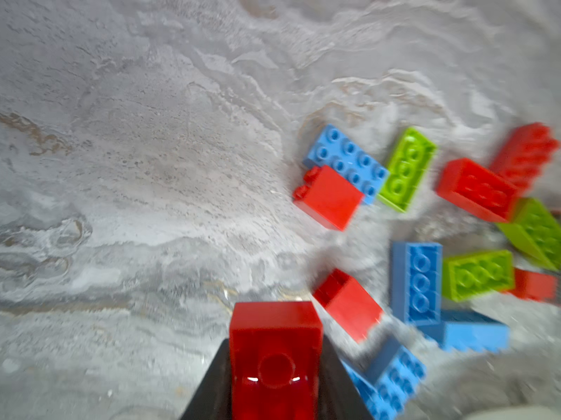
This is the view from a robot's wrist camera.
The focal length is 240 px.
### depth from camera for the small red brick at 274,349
0.076 m or so.

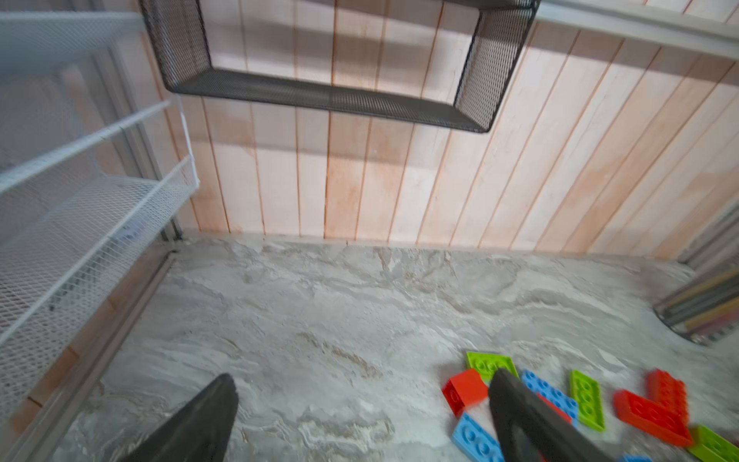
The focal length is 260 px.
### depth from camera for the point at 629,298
0.503 m or so.

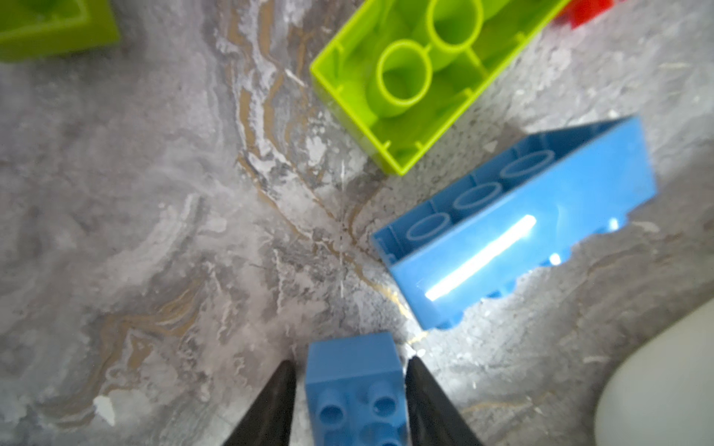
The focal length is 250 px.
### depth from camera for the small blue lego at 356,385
0.076 m or so.

